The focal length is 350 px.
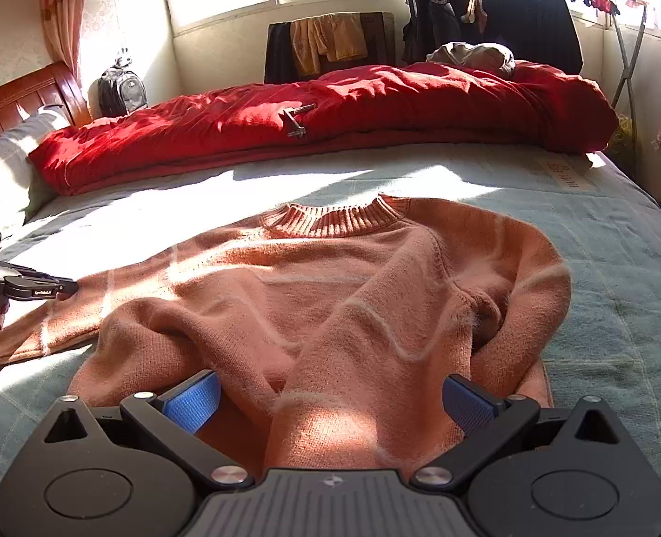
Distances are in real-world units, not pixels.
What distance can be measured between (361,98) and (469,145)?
247 millimetres

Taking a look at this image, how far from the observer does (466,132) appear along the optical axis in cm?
66.5

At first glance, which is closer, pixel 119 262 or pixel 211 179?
pixel 119 262

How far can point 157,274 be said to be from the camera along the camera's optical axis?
0.417 meters

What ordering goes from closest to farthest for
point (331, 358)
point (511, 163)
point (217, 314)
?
point (331, 358) < point (217, 314) < point (511, 163)

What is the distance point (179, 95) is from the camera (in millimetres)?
2235

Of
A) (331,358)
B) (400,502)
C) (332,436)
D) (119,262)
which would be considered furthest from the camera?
(119,262)

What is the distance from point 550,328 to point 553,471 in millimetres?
193

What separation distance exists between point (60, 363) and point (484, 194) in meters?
0.630

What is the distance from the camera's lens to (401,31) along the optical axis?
5.246 ft

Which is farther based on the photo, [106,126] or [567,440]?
[106,126]

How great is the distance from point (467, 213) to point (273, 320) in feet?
0.797

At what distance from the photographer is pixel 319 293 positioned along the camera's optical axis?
0.338 m

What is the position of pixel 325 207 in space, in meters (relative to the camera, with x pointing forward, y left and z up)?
(0.508, 0.007, 0.091)

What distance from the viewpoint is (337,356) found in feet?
0.719

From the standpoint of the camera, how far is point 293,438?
16.5 cm

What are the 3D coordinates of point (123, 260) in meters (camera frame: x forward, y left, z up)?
(0.484, 0.330, 0.019)

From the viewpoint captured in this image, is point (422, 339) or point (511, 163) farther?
point (511, 163)

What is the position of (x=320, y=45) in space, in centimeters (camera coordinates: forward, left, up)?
(148.2, 5.0, 112.2)

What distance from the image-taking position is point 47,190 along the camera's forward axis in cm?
93.2

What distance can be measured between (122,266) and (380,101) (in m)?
0.578

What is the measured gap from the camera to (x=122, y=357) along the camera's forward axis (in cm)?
21.2

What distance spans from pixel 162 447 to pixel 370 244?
34.9 centimetres
